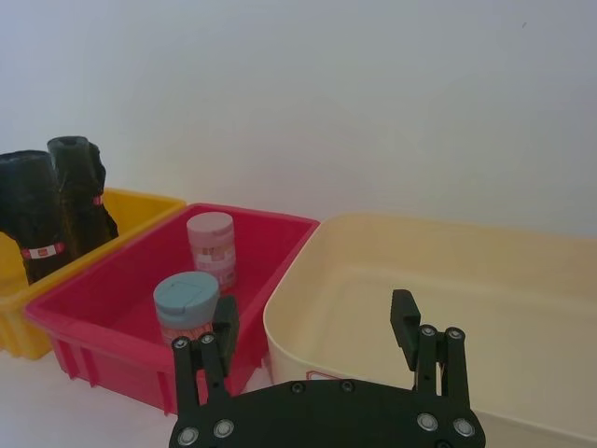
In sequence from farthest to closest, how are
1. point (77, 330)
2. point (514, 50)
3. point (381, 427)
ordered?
1. point (514, 50)
2. point (77, 330)
3. point (381, 427)

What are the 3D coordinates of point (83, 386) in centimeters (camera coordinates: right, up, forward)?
(-17.6, -13.5, 30.2)

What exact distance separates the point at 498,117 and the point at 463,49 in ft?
0.28

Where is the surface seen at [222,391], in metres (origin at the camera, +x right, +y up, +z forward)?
(-0.025, -0.058, 0.126)

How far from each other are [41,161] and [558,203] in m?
0.53

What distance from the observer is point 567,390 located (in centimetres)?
29.6

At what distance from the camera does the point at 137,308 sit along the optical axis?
38.8 centimetres

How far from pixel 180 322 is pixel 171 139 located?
1.189ft

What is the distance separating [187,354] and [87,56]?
563 mm

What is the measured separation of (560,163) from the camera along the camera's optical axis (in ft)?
1.32

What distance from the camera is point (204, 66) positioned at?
1.573 ft

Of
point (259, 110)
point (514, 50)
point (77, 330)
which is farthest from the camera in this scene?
point (259, 110)

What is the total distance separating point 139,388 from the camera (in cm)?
27.5

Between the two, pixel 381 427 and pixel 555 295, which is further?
pixel 555 295

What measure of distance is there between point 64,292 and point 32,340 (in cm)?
5.7

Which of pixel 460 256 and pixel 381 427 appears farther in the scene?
pixel 460 256

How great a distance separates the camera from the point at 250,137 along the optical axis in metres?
0.51

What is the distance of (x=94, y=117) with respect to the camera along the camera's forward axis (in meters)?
0.59

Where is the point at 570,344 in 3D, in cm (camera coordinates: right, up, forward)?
(25.5, -11.2, 33.8)

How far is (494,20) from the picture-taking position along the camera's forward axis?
0.37m

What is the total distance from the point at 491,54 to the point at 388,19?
11.4 centimetres

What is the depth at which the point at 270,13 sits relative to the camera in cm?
42.8

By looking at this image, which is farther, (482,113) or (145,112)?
(145,112)
